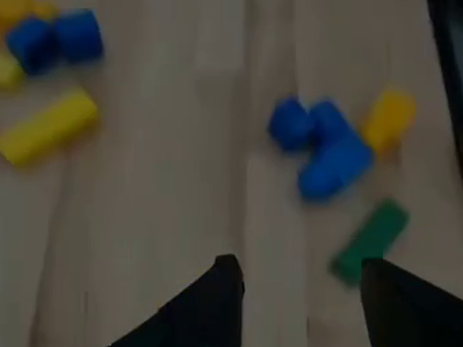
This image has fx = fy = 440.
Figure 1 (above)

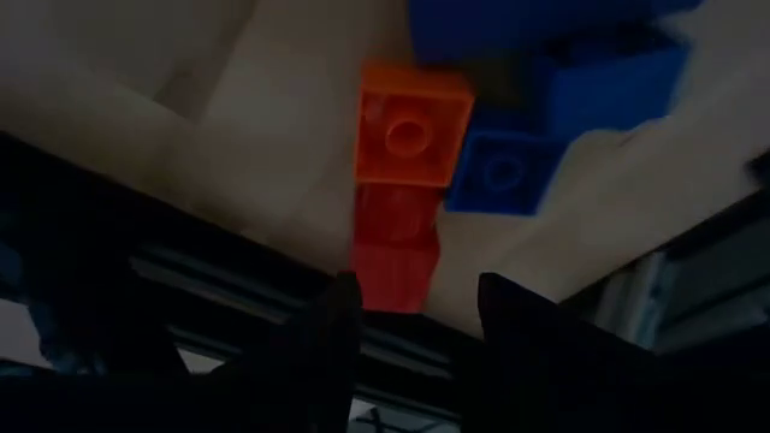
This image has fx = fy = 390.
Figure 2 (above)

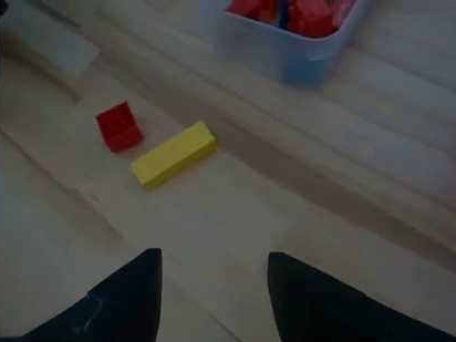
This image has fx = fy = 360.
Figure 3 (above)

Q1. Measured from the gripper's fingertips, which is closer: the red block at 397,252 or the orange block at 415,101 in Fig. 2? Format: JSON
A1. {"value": "red block"}

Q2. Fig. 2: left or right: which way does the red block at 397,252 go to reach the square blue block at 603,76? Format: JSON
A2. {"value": "right"}

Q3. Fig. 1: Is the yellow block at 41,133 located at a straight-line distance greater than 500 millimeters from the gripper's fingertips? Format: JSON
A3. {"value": false}

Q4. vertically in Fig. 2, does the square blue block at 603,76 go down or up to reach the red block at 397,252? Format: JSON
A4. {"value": "down"}

